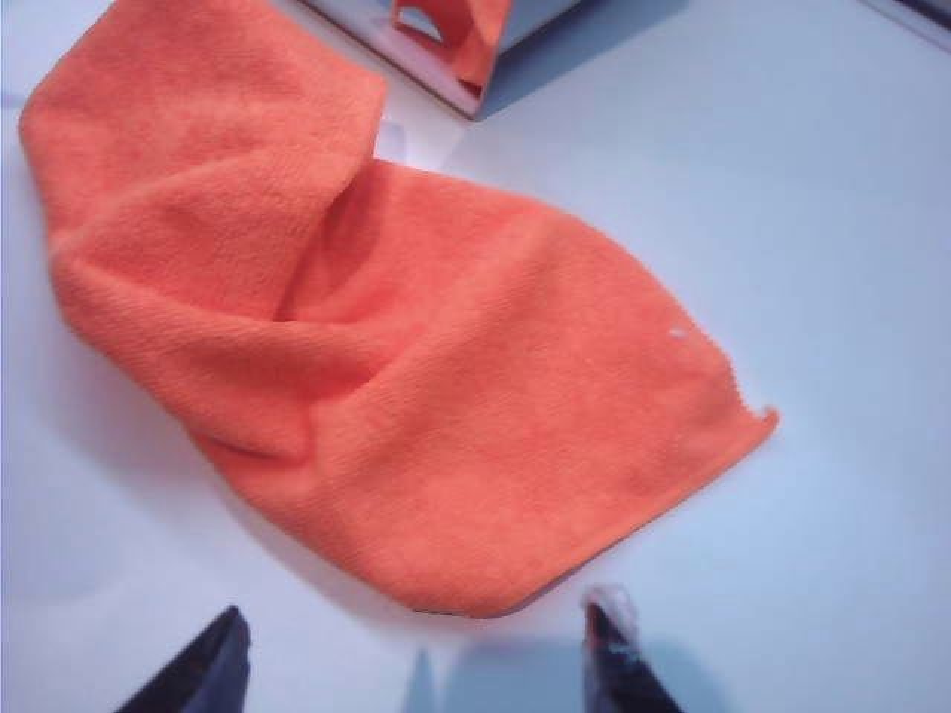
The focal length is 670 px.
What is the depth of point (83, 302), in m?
0.193
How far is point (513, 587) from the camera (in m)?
0.201
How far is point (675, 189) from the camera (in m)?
0.295
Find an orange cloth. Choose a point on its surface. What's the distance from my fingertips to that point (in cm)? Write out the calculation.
Where the fingertips would meet: pixel (420, 617), depth ~ 9.6 cm
Orange cloth: pixel (427, 370), depth ~ 21.6 cm
Forward = object depth - fingertip depth = 21.6 - 9.6 = 12.0 cm
Right of the fingertips ~ -0.9 cm
Down from the fingertips ~ -3.2 cm
Distance = sqrt(forward**2 + right**2 + down**2) = sqrt(12.0**2 + (-0.9)**2 + (-3.2)**2) = 12.5 cm
